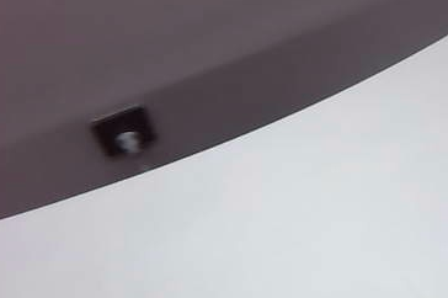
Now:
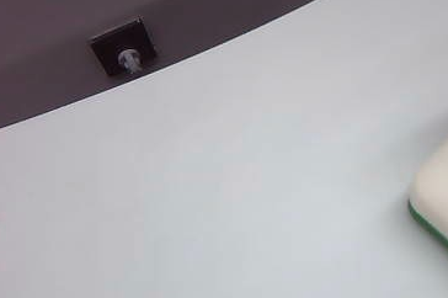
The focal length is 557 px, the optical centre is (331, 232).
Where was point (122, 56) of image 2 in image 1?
[120, 137]
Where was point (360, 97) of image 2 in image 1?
[358, 193]
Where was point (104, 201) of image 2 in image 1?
[105, 292]
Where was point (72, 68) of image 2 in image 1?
[72, 148]
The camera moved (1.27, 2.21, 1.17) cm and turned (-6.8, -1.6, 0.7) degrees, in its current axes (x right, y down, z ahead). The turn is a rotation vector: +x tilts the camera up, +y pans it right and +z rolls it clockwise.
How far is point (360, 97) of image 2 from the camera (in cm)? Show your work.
Same point in image 1: (358, 193)
Lens distortion: small
With the camera's turn undone = (358, 193) rotated by (6.8, 1.6, -0.7) degrees = (373, 125)
Shift in y = 125 - 97 = 28 px
Pixels from centre = 125 - 232 = -107 px
Depth = (focal length × move down - pixels from centre × move ahead) / shift = (557 × 2.21 - (-107) × 1.17) / 28 = (1230.97 - (-125.19)) / 28 = 1356.16 / 28 = 48.4 cm
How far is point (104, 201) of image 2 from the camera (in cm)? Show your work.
Same point in image 1: (105, 292)
Lens distortion: small
With the camera's turn undone = (105, 292) rotated by (6.8, 1.6, -0.7) degrees = (125, 228)
Shift in y = 228 - 201 = 27 px
Pixels from centre = 228 - 232 = -4 px
Depth = (focal length × move down - pixels from centre × move ahead) / shift = (557 × 2.21 - (-4) × 1.17) / 27 = (1230.97 - (-4.68)) / 27 = 1235.65 / 27 = 45.8 cm
